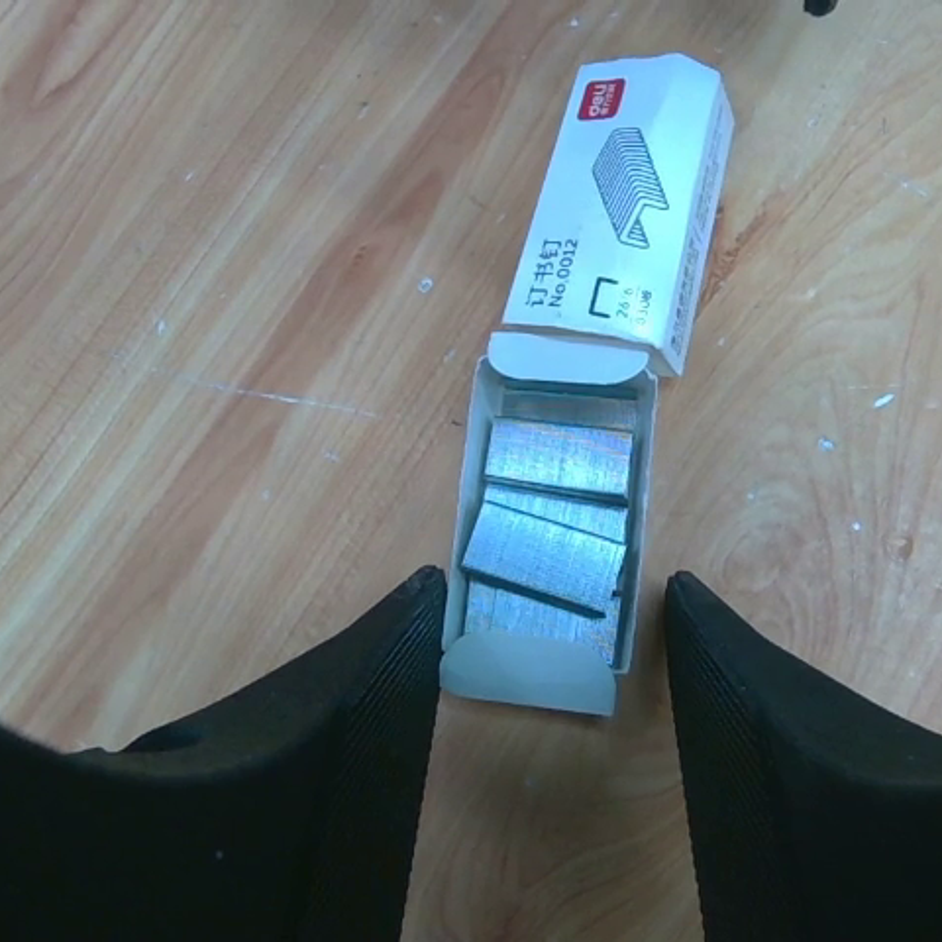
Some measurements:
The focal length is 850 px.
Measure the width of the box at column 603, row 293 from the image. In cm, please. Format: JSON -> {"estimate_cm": 3.1}
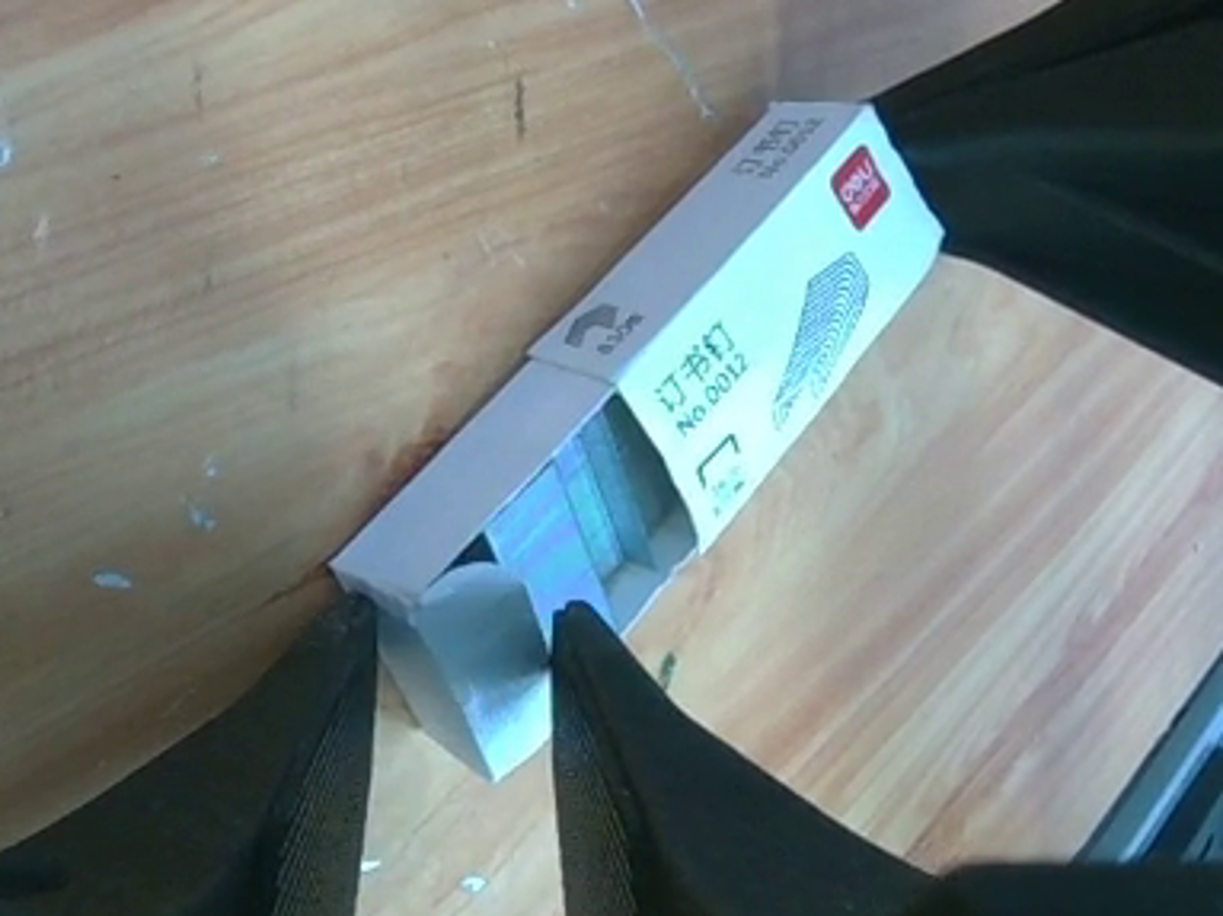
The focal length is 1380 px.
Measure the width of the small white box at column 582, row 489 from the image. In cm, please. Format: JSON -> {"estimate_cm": 3.1}
